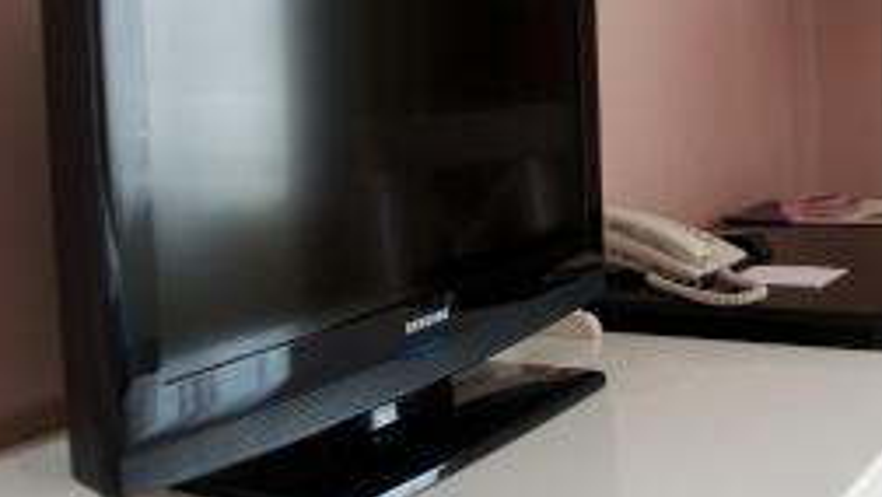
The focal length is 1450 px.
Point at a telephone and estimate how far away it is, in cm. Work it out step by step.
Position in the image: (677, 257)
Opposite edges: (607, 225), (761, 299)
Span in the image = √((761 − 607)² + (299 − 225)²) = 171 px
Physical span ≈ 20.3 cm
Distance = focal length × physical span ÷ span in the image = 1450 × 20.3 ÷ 171 = 172.1 cm
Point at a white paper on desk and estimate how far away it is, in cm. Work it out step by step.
Position in the image: (792, 274)
Opposite edges: (736, 274), (845, 274)
Span in the image = 845 − 736 = 109 px
Physical span ≈ 13.5 cm
Distance = focal length × physical span ÷ span in the image = 1450 × 13.5 ÷ 109 = 179.6 cm
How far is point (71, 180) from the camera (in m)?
1.074
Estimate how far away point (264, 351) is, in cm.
118.9
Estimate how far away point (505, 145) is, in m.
1.481
